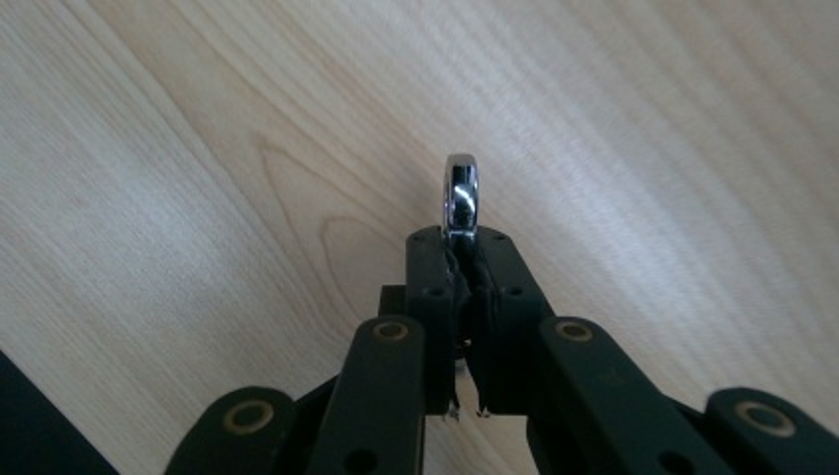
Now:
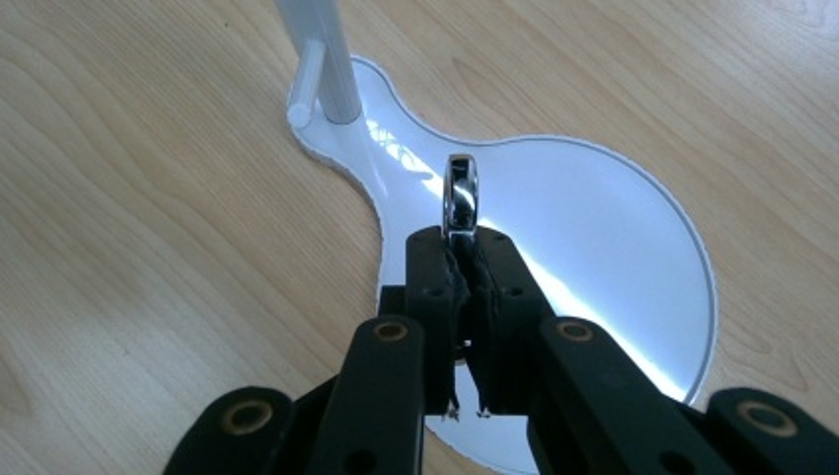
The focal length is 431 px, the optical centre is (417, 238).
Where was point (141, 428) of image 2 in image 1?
out of view
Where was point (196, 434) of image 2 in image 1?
on the gripper
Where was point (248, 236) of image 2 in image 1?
out of view
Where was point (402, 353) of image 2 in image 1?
on the gripper
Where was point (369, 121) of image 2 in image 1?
out of view
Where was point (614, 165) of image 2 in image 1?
out of view
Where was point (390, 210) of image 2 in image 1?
out of view
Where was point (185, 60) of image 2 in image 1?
out of view
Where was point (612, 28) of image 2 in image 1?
out of view
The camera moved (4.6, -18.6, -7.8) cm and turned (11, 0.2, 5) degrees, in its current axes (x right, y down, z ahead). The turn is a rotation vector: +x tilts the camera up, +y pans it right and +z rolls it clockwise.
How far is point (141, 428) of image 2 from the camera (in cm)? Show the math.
Match in image 1: out of view, so can't triangulate
Depth by eye ≈ 21.6 cm
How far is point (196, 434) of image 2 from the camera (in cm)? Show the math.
Match in image 1: it moves with the camera, so can't triangulate
Depth by eye ≈ 5.3 cm
